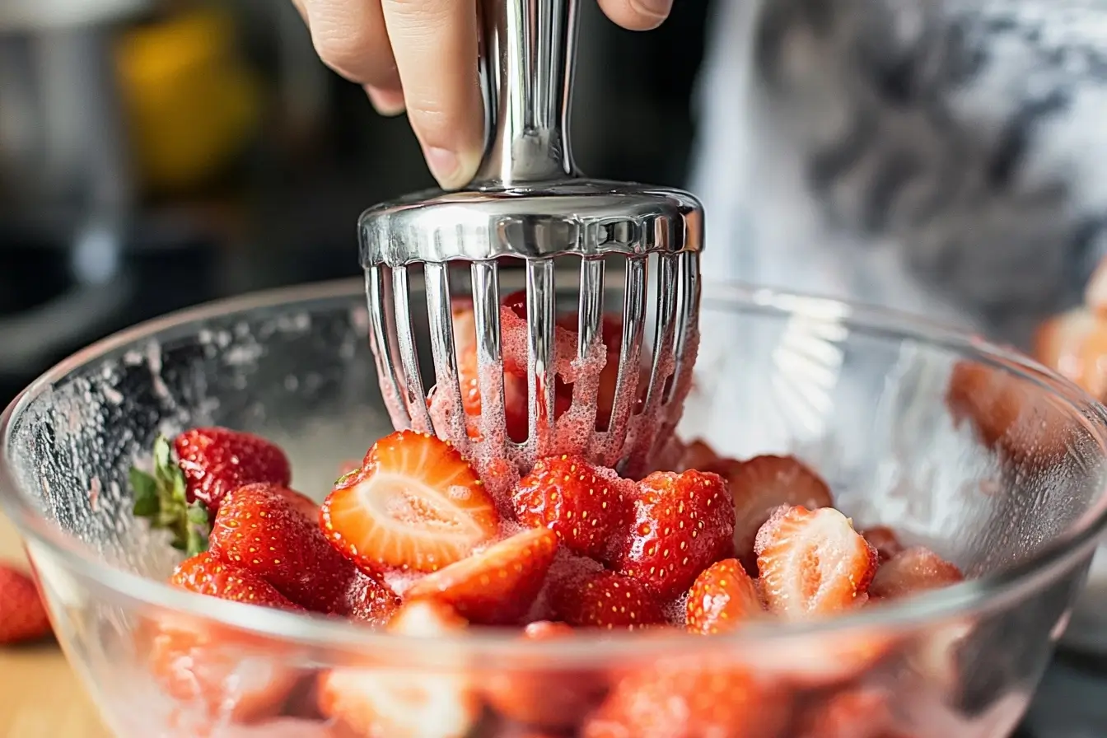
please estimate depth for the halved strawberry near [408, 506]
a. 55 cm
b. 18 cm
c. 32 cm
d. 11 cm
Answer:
c
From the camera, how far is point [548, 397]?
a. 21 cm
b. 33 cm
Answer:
b
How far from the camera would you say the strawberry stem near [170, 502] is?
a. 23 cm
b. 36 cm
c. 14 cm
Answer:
b
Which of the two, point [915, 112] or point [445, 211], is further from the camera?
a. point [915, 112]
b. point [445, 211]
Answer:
a
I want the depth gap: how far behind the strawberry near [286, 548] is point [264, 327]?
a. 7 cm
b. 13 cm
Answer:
a
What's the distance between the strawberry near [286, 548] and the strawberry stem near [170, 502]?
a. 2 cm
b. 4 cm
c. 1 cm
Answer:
b
